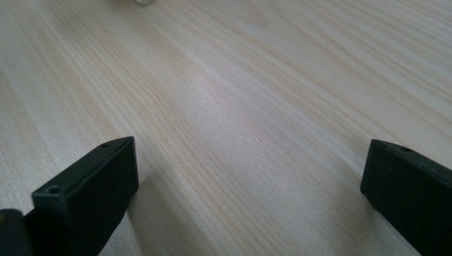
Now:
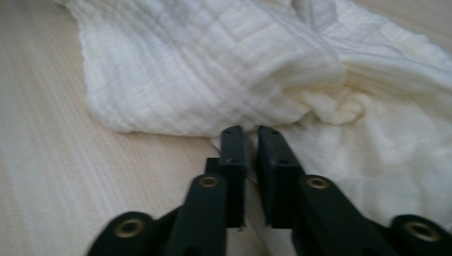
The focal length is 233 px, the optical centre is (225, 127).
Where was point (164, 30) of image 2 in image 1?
out of view
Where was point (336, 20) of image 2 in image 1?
out of view
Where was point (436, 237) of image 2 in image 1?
on the gripper
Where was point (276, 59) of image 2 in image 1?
out of view
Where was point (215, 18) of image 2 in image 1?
out of view
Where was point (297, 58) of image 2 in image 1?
out of view
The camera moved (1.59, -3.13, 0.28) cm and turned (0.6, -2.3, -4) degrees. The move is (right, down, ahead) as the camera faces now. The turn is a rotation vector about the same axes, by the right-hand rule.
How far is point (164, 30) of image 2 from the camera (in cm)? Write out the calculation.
Match in image 1: out of view, so can't triangulate
Estimated depth ≈ 10.3 cm
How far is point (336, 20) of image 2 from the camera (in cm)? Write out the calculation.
Match in image 1: out of view, so can't triangulate
Estimated depth ≈ 14.8 cm
